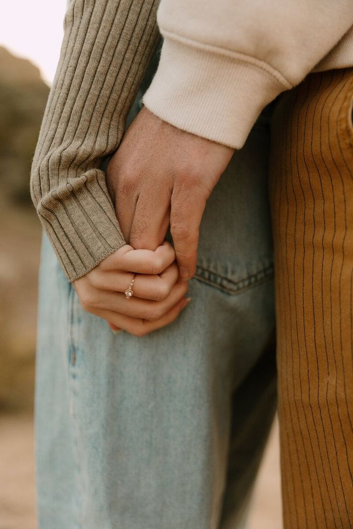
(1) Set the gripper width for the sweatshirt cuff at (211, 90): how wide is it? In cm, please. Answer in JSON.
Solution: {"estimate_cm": 10.0}
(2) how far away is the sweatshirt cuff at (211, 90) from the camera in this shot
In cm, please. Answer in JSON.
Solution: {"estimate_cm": 59.5}
